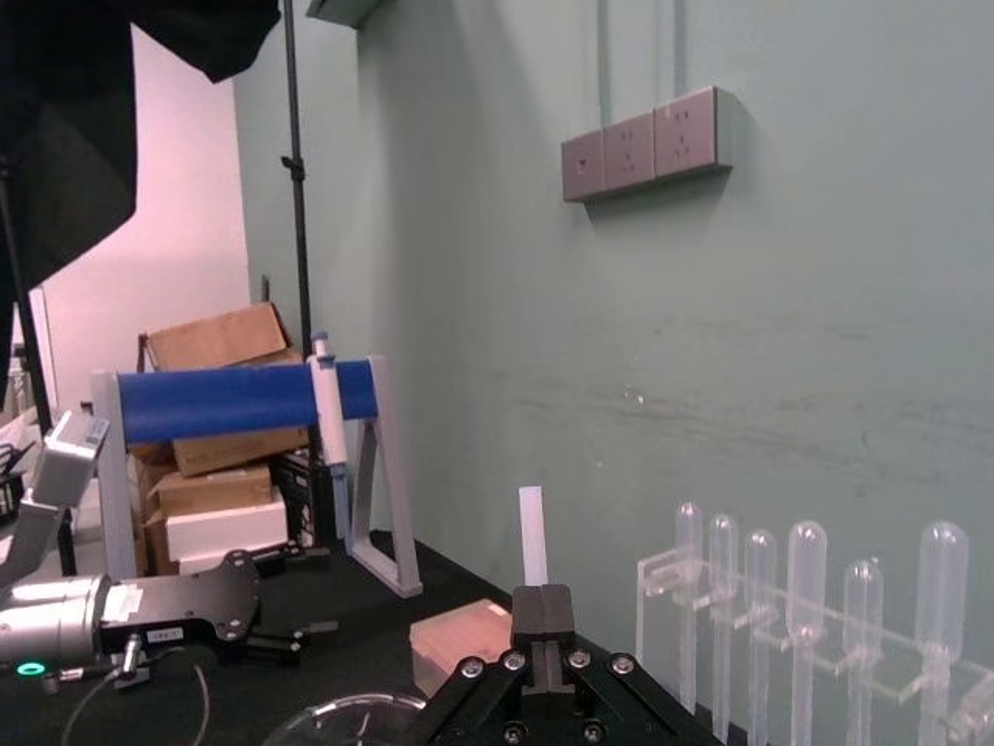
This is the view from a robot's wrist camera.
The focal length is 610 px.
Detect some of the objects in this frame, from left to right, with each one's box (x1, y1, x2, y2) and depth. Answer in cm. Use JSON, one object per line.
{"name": "black light stand", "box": [0, 154, 78, 577], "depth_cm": 106.5}
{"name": "black softbox", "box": [0, 0, 280, 392], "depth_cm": 111.8}
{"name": "cardboard box", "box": [143, 511, 179, 575], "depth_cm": 161.3}
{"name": "cardboard box", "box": [148, 303, 289, 371], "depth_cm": 177.0}
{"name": "cardboard box", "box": [154, 465, 272, 518], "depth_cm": 166.0}
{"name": "cardboard box", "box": [166, 490, 287, 561], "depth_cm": 168.1}
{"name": "white pipettor", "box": [308, 339, 348, 465], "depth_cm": 65.7}
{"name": "cardboard box", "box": [410, 598, 513, 696], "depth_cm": 52.4}
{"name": "wall power socket", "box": [562, 87, 736, 202], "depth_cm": 71.0}
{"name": "clear acrylic rack", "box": [637, 504, 994, 746], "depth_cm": 67.1}
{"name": "clear plastic pipette", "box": [676, 502, 702, 713], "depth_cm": 31.7}
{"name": "clear plastic pipette", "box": [708, 514, 738, 743], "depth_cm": 30.3}
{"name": "clear plastic pipette", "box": [746, 530, 777, 746], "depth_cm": 27.6}
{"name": "clear plastic pipette", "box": [786, 522, 826, 746], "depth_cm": 25.5}
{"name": "clear plastic pipette", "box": [843, 561, 884, 746], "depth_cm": 23.7}
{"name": "clear plastic pipette", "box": [915, 522, 969, 746], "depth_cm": 22.2}

